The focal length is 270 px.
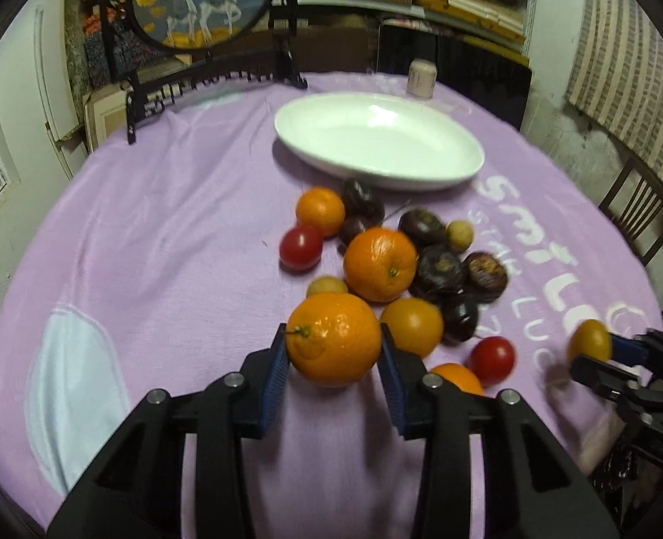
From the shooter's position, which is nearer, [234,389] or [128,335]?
[234,389]

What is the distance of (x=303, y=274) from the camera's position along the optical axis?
0.181m

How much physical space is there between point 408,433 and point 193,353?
5.03 inches

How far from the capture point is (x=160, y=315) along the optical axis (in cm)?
15.0

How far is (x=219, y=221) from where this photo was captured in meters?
0.208

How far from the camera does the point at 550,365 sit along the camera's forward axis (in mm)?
138

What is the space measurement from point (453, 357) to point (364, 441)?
0.075 metres

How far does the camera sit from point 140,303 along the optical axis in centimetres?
15.3

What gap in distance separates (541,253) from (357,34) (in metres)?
1.243

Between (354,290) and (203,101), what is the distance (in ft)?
1.807

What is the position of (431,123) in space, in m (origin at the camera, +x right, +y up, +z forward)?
(0.150, 0.217, 0.336)

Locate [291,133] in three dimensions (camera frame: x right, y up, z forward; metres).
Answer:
(-0.047, 0.157, 0.278)

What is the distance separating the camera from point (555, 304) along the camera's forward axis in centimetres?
17.0

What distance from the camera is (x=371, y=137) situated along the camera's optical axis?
1.025 ft

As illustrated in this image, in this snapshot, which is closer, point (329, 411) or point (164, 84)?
point (329, 411)

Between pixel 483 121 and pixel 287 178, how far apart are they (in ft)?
1.500

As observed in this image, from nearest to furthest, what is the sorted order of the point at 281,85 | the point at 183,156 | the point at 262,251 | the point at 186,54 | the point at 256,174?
the point at 262,251 < the point at 256,174 < the point at 183,156 < the point at 186,54 < the point at 281,85

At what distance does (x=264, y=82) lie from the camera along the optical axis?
0.491 m

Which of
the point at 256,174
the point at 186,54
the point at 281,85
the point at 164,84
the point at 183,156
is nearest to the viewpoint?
the point at 256,174

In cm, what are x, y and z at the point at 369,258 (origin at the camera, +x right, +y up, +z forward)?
(2.1, 0.6, 14.9)

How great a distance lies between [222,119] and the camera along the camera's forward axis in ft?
1.204

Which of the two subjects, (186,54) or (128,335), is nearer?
(128,335)

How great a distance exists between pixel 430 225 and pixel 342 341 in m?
0.134
